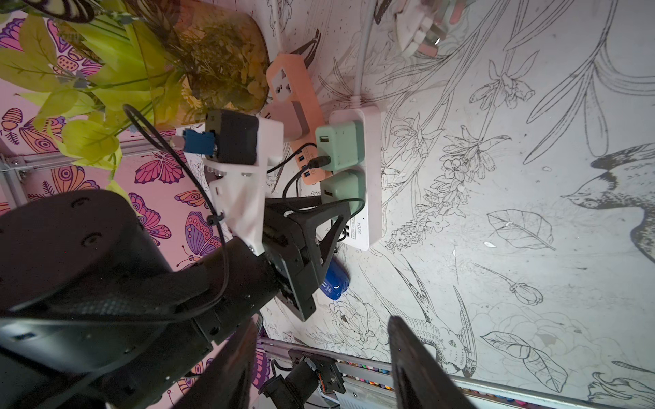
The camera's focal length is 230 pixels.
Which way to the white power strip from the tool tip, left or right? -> right
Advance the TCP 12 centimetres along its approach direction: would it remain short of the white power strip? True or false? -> true
